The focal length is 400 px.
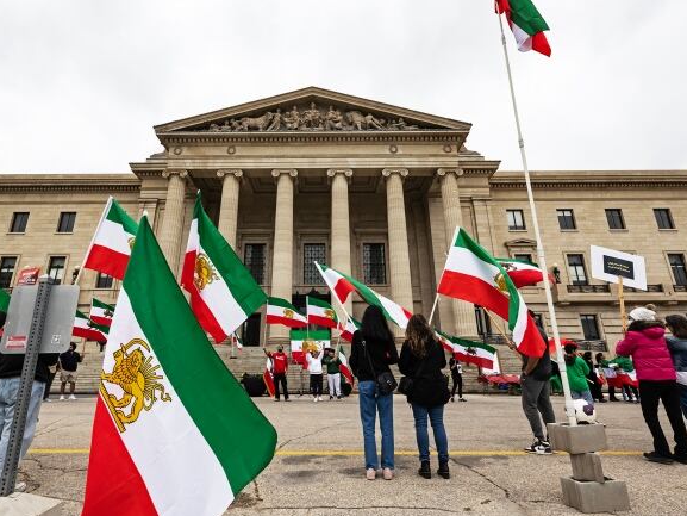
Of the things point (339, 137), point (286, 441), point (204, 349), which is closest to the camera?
point (204, 349)

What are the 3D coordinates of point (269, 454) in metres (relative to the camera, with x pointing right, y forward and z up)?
(-0.42, 2.19, -1.09)

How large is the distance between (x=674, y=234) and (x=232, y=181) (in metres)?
30.5

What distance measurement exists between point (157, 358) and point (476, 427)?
7.16 metres

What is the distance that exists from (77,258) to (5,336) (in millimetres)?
28634

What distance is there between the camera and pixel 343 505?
339 centimetres

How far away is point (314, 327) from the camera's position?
14.8 m

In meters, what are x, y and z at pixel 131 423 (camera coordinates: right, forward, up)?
(-1.14, 2.08, -0.89)

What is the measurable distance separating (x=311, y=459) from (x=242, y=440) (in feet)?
10.7

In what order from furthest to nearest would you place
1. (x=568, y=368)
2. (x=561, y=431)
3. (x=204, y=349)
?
(x=568, y=368) > (x=561, y=431) > (x=204, y=349)

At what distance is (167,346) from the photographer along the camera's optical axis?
90.6 inches

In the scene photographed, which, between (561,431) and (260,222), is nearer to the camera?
(561,431)

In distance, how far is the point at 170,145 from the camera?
1015 inches

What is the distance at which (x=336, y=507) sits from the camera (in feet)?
11.0

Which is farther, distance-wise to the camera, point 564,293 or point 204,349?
point 564,293

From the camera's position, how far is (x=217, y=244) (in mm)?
4959

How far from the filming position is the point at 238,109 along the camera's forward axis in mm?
26938

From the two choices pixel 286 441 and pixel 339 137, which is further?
pixel 339 137

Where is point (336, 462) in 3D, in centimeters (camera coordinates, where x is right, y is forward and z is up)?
(-10, 485, -250)

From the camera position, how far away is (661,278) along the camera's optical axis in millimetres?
27436

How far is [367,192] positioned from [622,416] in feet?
73.8

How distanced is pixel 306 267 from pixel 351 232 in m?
4.10

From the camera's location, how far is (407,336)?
4.72 metres
